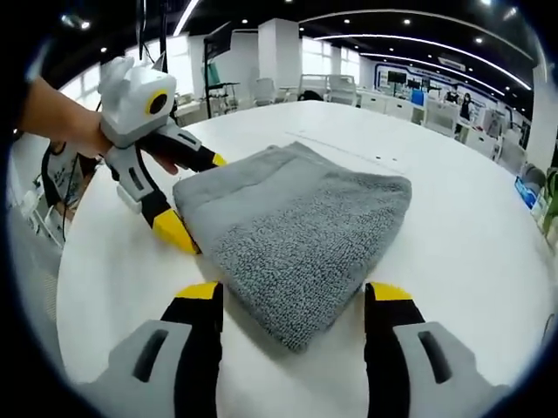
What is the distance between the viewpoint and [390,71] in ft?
12.15

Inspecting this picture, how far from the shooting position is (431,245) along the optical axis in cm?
14.9

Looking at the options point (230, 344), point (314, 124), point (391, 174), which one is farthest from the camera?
point (314, 124)

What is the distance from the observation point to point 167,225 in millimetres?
134

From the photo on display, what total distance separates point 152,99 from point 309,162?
0.18 metres

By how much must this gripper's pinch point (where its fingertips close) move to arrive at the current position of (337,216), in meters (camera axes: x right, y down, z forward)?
(0.023, -0.047, 0.000)

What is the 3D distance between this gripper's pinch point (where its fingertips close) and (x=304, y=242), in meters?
0.04

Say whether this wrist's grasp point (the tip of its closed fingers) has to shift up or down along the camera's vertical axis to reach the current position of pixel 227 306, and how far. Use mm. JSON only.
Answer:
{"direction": "down", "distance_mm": 20}

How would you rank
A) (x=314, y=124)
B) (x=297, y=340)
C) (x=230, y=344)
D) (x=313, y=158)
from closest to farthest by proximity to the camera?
(x=297, y=340), (x=230, y=344), (x=313, y=158), (x=314, y=124)

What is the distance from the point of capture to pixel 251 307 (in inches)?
3.37

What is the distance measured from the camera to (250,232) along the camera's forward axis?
0.398ft

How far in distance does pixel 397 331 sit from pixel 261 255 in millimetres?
83

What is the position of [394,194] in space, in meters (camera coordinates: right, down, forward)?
(0.087, -0.009, 0.135)

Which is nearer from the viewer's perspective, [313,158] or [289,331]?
[289,331]

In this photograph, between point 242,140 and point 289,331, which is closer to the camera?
point 289,331

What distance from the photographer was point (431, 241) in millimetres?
152

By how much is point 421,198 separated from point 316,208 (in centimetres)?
18.0

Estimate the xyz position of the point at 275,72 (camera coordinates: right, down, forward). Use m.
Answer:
(-0.289, -2.927, 3.306)

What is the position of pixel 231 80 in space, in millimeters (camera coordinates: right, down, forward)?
(-1402, -3041, 3591)

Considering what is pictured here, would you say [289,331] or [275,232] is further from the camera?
[275,232]

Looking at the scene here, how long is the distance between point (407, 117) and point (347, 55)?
16.417 ft

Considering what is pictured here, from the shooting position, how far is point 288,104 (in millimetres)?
872

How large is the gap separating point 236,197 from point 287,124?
413 mm

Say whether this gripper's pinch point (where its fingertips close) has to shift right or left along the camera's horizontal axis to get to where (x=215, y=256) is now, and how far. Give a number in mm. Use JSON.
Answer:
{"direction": "left", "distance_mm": 59}

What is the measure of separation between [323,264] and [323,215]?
42mm

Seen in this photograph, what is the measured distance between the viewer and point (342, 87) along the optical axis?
2.33m

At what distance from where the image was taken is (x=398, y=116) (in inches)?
75.95
